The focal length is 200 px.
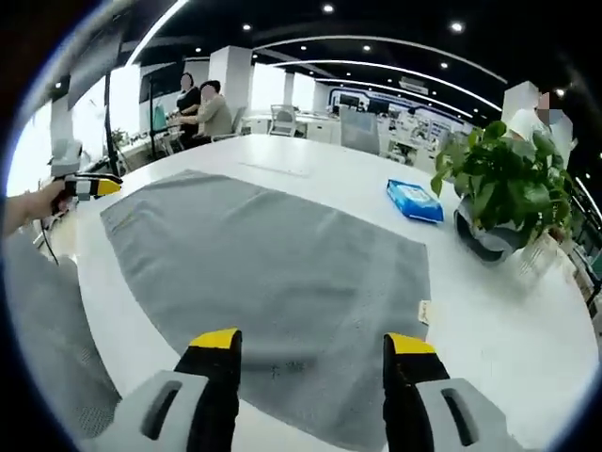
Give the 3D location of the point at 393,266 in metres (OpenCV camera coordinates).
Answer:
(0.124, 0.037, 0.268)

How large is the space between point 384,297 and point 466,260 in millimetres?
233

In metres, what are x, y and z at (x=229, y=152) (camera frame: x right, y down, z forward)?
(-0.333, -0.377, 0.743)

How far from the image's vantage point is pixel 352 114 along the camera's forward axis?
1456mm

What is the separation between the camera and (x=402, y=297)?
0.222 metres

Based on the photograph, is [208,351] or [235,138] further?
[235,138]

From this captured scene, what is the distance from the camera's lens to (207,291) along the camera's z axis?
0.204m

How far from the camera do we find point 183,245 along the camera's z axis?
0.857 ft

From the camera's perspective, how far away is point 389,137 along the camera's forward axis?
2.489m

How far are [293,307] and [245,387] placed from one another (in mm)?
99

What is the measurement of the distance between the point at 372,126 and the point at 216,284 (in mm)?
1895

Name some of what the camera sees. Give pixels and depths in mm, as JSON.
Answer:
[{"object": "small tag", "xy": [424, 312], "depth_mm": 203}, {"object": "towel", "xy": [273, 273], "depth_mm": 239}]

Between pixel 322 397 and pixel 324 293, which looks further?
pixel 324 293

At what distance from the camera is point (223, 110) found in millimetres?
1687

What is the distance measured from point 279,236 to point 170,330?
0.663 ft

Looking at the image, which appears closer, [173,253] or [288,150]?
[173,253]

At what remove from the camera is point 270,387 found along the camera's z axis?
0.132 meters

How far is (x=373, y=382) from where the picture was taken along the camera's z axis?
0.457ft
